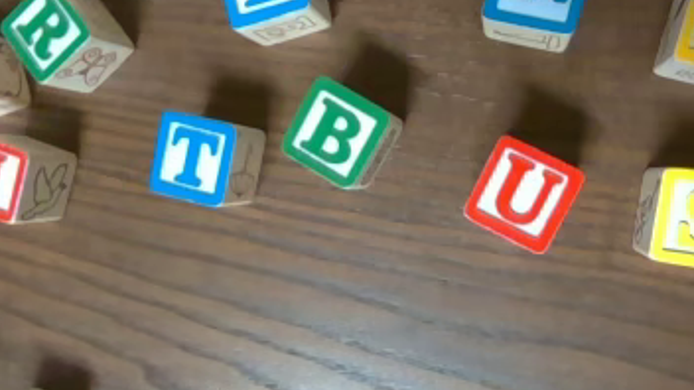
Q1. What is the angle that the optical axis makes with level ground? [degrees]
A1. 76 degrees.

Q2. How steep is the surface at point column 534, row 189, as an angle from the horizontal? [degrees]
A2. 0 degrees.

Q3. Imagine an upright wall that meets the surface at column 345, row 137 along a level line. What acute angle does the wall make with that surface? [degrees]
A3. 89 degrees.

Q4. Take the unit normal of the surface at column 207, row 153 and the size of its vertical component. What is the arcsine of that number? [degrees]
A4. 89 degrees.

